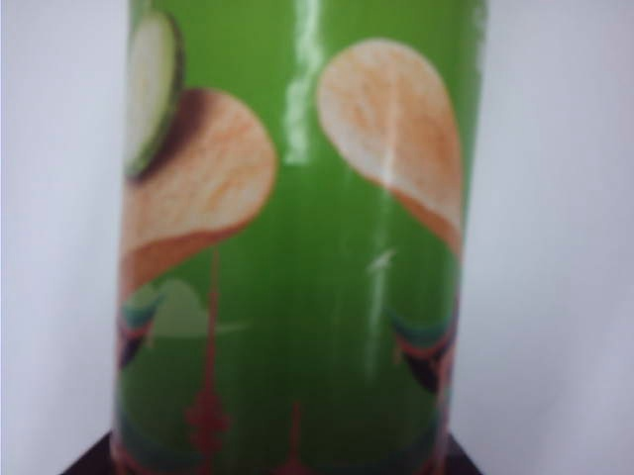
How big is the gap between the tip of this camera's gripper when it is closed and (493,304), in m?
0.070

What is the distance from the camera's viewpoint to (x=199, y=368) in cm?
6.5

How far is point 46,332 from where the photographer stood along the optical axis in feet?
0.468

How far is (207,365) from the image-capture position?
0.065m

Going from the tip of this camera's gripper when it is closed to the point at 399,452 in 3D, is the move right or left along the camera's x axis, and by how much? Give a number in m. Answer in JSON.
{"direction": "right", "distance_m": 0.021}

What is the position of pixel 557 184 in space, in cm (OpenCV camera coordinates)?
(6.5, -1.5, 12.7)

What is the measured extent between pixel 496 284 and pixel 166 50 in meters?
0.104

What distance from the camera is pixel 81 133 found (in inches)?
5.45

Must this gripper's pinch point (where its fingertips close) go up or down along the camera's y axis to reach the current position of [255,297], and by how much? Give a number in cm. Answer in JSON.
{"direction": "up", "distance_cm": 3.0}

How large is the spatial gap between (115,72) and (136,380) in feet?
0.340

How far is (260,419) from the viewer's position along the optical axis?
6.5 centimetres

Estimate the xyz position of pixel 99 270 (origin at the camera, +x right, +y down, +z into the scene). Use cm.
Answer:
(-7.0, 1.0, 14.0)

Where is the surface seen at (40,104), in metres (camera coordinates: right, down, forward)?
(-0.088, -0.041, 0.139)

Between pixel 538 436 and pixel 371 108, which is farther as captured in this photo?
pixel 538 436

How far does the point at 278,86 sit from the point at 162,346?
0.136ft

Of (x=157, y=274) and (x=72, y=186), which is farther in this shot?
(x=72, y=186)

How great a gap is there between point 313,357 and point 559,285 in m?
0.094

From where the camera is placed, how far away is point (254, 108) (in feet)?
0.204

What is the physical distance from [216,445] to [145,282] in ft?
0.087

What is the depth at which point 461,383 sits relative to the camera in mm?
132

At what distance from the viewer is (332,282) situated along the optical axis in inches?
2.52

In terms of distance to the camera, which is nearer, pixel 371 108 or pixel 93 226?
pixel 371 108

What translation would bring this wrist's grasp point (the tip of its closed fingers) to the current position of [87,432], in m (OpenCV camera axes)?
(-0.066, 0.024, 0.048)

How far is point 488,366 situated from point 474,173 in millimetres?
56

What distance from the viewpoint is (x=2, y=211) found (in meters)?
0.142
